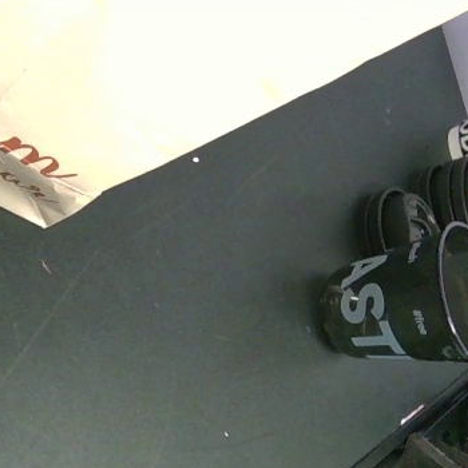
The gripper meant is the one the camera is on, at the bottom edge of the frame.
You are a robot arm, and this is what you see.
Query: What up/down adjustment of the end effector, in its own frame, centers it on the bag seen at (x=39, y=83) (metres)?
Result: Go 0.058 m up.
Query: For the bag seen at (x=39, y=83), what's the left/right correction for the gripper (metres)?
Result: Best guess: 0.037 m left.
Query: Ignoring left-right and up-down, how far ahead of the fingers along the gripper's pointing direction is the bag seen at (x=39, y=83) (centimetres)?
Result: 9.0 cm along the approach axis.
